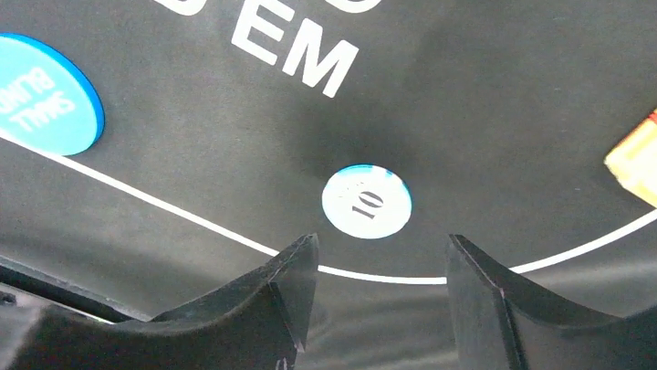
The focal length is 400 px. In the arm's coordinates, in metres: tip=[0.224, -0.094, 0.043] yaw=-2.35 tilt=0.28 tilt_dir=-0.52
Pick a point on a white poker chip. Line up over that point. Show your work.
White poker chip: pixel (367, 198)
Spot straight below the gripper: (386, 189)
Gap right in the image ≈ -0.009 m
Gap up in the image ≈ -0.006 m
Image right, in the arm's axes = (cos(yaw), sin(yaw)) = (cos(-2.35), sin(-2.35)) = (-0.703, -0.711)
Image up, in the arm's axes = (-sin(yaw), cos(yaw)) = (0.711, -0.703)
Move = gap right × image right + gap up × image up = -0.009 × (-0.703, -0.711) + (-0.006) × (0.711, -0.703) = (0.002, 0.011) m
New position = tip + move = (0.224, -0.094) + (0.002, 0.011) = (0.226, -0.083) m
Distance to move = √(0.002² + 0.011²) = 0.011 m
Already lined up (within 0.02 m)? 0.011 < 0.02, so yes
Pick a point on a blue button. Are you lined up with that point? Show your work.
Blue button: pixel (50, 107)
Spot straight below the gripper: (386, 189)
Gap right in the image ≈ -0.137 m
Gap up in the image ≈ 0.038 m
Image right, in the arm's axes = (cos(yaw), sin(yaw)) = (cos(-2.35), sin(-2.35)) = (-0.703, -0.711)
Image up, in the arm's axes = (-sin(yaw), cos(yaw)) = (0.711, -0.703)
Move = gap right × image right + gap up × image up = -0.137 × (-0.703, -0.711) + 0.038 × (0.711, -0.703) = (0.123, 0.071) m
New position = tip + move = (0.224, -0.094) + (0.123, 0.071) = (0.347, -0.023) m
Distance to move = √(0.123² + 0.071²) = 0.142 m
Lined up (within 0.02 m)? 0.142 ≥ 0.02, so no
